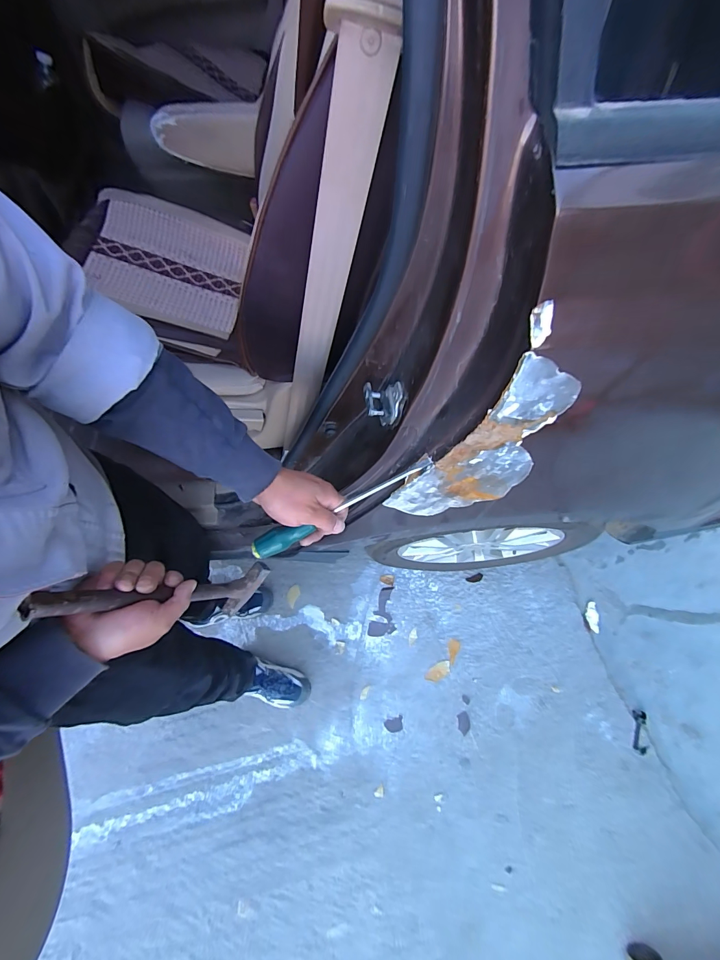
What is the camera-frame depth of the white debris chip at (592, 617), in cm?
128.5
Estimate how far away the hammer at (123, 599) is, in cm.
44.5
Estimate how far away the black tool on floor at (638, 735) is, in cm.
116.1
